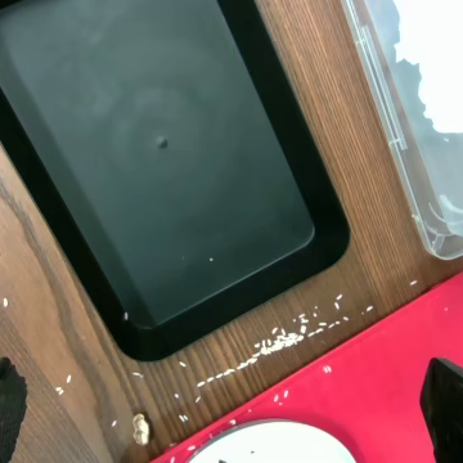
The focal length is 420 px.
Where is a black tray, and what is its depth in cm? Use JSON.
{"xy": [133, 90], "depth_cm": 30.3}
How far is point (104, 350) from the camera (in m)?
0.323
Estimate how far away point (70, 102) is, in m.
0.294
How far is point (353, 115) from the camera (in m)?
0.343
